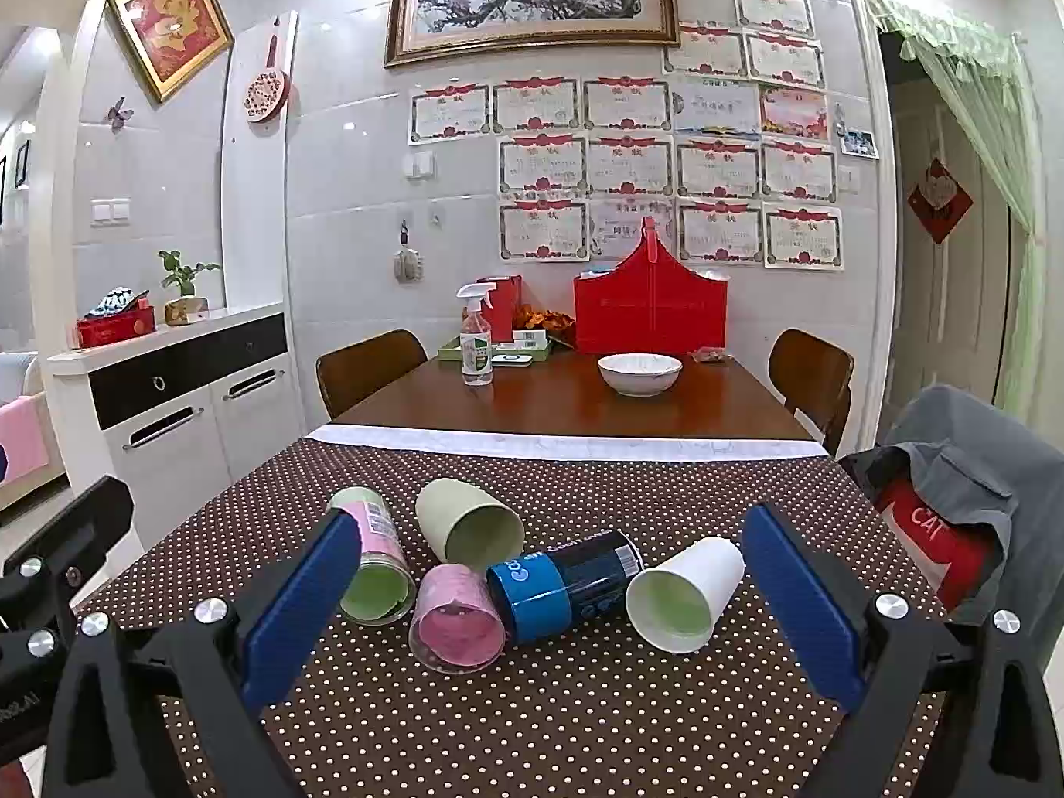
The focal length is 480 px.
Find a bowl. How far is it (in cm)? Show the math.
Pixel: (632, 373)
Opposite edges: (601, 375), (677, 375)
Apparent size = 677 - 601 = 76 px
Real size ≈ 14.8 cm
Distance from the camera = focal length · real size / apparent size = 480 · 14.8 / 76 = 93.5 cm
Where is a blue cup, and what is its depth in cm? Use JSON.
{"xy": [541, 593], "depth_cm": 31.6}
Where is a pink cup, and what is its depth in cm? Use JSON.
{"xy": [455, 625], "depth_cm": 29.6}
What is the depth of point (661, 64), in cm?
123.1
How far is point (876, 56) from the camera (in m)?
1.067
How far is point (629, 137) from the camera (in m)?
1.317
